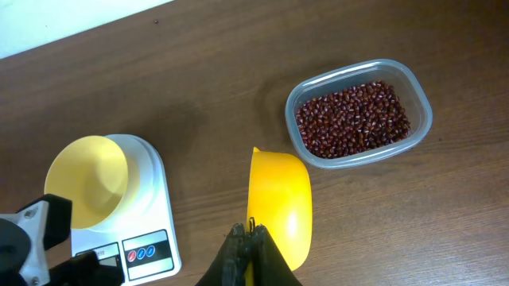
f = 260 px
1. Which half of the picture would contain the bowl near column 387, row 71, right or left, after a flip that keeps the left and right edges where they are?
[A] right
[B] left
A
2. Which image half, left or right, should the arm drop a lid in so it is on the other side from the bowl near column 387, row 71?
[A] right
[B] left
B
